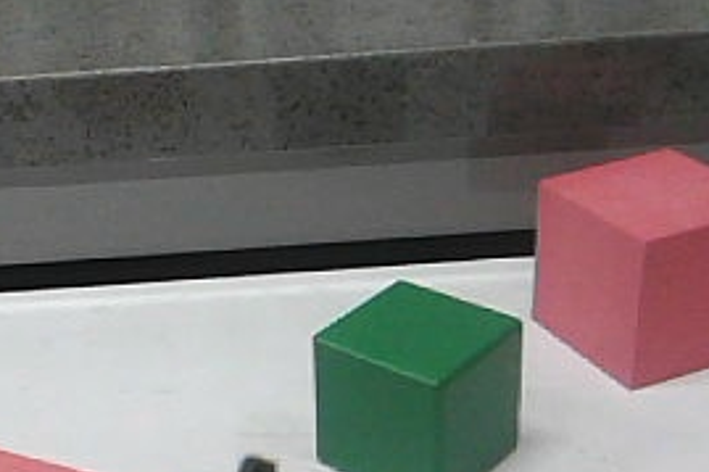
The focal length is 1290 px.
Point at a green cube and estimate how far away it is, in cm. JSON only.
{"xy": [420, 367], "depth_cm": 38.2}
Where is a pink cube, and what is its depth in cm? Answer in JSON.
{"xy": [660, 246], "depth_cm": 42.9}
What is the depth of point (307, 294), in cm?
52.9
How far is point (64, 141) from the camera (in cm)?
51.3
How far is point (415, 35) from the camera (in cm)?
51.7
